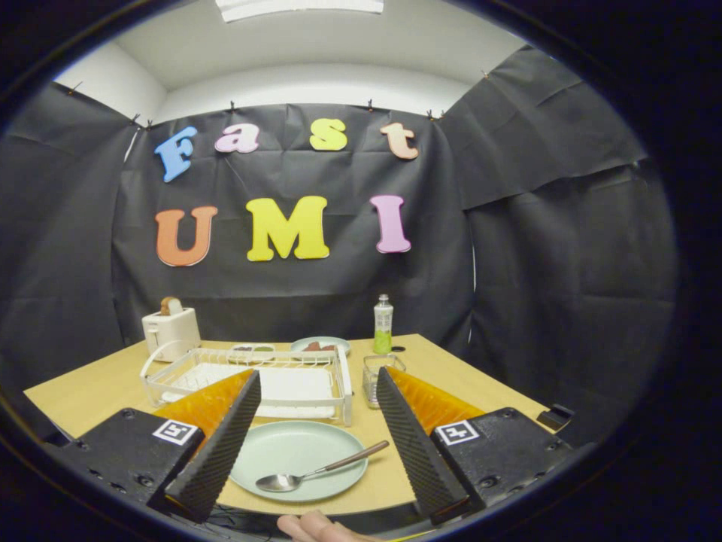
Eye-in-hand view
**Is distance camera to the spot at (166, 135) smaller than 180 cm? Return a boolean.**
true

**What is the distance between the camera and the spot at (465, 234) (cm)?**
I'd say 113.4 cm.

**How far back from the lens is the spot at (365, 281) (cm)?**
That's 101.8 cm.

